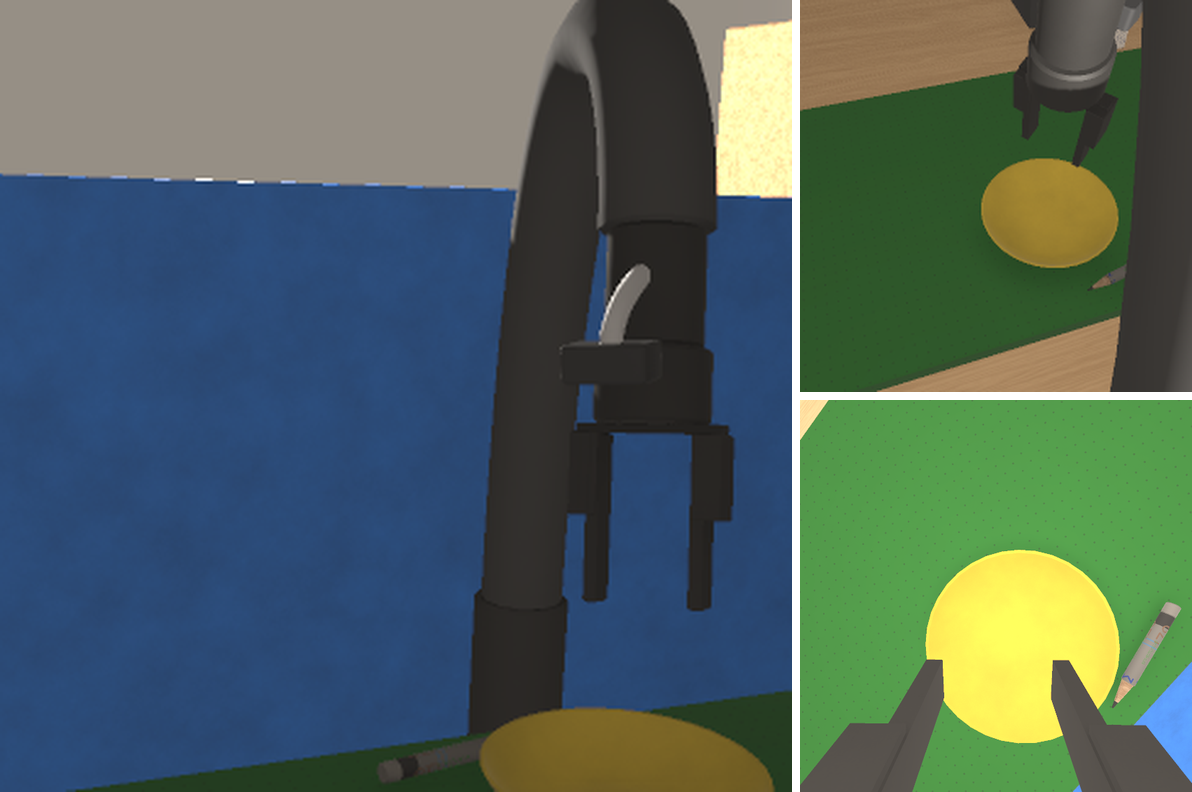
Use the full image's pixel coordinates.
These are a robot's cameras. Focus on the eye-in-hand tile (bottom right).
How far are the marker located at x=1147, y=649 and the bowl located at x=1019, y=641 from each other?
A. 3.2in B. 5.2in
B. 5.2in
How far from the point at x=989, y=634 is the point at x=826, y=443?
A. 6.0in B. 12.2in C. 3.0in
B. 12.2in
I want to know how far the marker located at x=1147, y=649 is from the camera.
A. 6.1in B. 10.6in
B. 10.6in
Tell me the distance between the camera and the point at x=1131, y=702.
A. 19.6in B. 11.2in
B. 11.2in
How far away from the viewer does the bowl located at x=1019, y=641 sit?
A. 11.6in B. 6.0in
A. 11.6in
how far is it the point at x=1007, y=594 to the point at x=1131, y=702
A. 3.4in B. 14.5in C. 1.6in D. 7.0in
D. 7.0in
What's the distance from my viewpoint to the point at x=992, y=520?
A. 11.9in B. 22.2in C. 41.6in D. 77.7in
A. 11.9in
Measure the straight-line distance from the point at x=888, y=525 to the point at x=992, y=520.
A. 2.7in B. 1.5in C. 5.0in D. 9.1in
C. 5.0in
